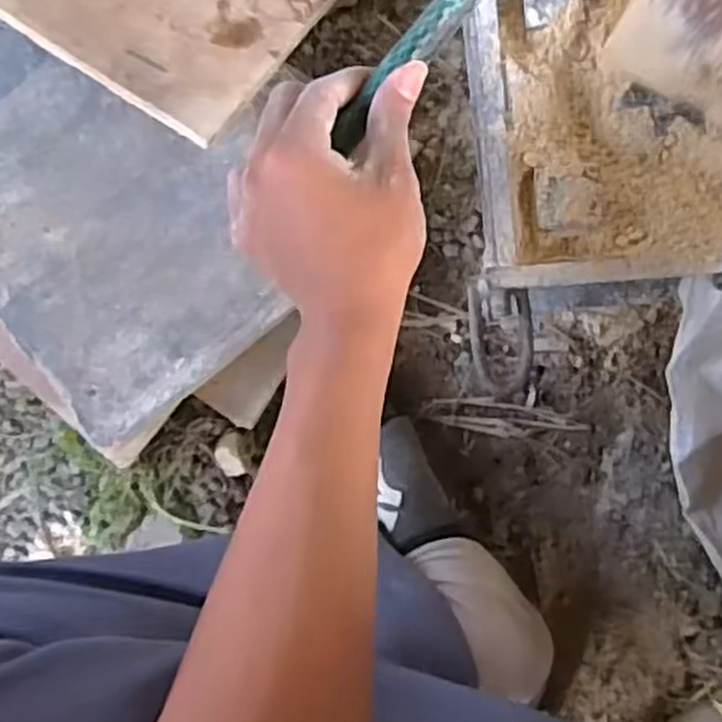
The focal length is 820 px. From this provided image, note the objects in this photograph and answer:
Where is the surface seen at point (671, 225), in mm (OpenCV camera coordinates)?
(182, -80, 462)

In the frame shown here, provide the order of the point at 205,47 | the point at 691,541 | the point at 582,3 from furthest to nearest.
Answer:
1. the point at 691,541
2. the point at 205,47
3. the point at 582,3

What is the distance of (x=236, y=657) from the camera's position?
1.096 ft

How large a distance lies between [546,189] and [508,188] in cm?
2.3

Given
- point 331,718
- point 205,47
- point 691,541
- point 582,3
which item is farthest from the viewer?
point 691,541

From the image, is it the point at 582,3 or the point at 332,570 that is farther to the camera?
the point at 582,3

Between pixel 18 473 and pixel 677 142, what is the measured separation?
0.542 metres

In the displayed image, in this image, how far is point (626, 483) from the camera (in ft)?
2.034

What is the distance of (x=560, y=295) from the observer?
1.953ft

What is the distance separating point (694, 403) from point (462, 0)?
328 millimetres

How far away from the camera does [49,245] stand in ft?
1.900

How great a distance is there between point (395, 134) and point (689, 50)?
0.187 m

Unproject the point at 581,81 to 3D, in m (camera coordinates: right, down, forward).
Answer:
(0.135, -0.171, 0.475)

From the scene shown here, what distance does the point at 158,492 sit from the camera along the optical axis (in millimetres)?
639

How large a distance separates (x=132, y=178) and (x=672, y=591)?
486mm

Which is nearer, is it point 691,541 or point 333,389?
point 333,389

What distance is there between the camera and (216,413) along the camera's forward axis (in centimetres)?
63.1

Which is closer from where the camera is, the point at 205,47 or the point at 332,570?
the point at 332,570

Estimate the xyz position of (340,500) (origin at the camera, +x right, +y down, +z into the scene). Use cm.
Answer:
(-0.8, 5.7, 35.7)

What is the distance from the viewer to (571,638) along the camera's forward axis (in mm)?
633

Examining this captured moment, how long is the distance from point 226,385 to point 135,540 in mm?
133

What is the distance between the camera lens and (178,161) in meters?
0.564

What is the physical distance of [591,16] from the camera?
17.93 inches
